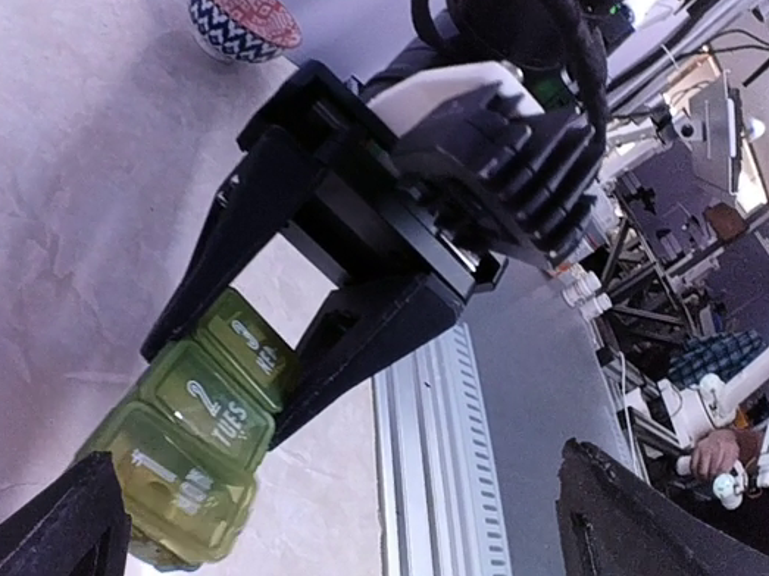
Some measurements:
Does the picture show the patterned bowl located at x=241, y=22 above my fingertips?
Yes.
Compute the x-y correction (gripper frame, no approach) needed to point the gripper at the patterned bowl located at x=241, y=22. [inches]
2.9 in to the left / 2.4 in up.
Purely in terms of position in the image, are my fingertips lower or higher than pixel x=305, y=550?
Higher.
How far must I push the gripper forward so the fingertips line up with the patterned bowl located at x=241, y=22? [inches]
14.0 in.
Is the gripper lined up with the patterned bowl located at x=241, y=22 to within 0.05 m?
No.
